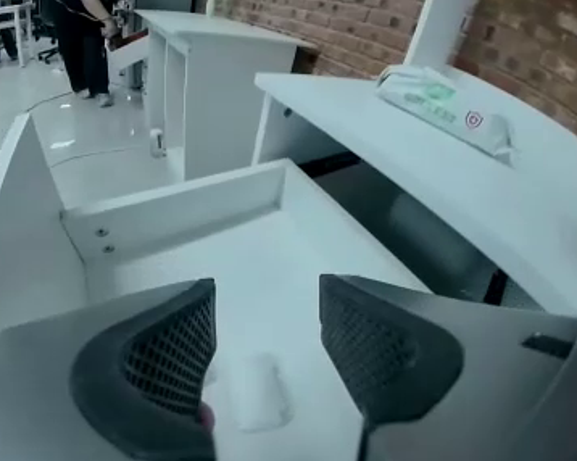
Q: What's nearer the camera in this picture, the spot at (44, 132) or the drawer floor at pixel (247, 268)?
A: the drawer floor at pixel (247, 268)
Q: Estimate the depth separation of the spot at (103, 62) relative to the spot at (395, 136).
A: approx. 89.9 centimeters
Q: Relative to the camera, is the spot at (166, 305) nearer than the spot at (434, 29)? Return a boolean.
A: true
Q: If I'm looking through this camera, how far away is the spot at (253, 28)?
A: approx. 89.2 centimeters
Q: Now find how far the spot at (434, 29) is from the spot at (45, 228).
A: approx. 69.9 centimeters
